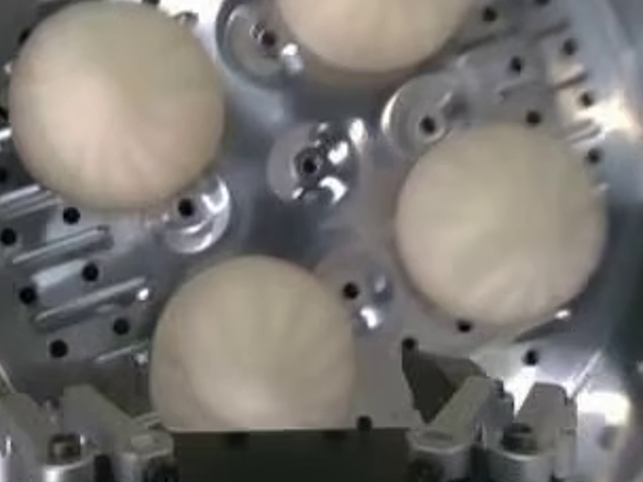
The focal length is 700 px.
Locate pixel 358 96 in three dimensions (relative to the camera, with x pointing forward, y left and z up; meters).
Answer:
(0.278, -0.014, 0.057)

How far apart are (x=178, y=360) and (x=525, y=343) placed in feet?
0.460

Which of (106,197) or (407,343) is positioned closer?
(106,197)

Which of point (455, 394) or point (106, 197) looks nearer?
point (455, 394)

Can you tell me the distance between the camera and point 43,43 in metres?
0.222

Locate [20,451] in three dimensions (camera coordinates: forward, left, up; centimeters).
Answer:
(15.4, 6.9, -4.8)

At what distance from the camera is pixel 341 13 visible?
250 mm

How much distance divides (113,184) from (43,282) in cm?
5.6

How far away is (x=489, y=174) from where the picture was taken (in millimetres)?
247

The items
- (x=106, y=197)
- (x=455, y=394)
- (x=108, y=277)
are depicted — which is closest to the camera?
(x=455, y=394)

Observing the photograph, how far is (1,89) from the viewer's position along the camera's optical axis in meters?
0.250

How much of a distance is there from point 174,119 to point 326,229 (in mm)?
77

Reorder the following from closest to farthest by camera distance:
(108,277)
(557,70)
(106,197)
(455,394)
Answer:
(455,394) < (106,197) < (108,277) < (557,70)

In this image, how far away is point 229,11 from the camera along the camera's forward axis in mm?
268

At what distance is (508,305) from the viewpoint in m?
0.250

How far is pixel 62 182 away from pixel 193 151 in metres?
0.046

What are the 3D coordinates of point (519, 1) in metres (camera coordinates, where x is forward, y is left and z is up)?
(0.288, -0.080, 0.098)

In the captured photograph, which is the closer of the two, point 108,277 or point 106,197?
point 106,197

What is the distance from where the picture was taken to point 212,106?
0.244 meters

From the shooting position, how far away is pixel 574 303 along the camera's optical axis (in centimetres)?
28.6

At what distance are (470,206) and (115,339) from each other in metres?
0.140

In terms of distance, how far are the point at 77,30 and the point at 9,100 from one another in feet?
0.113

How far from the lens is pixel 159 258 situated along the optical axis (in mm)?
264
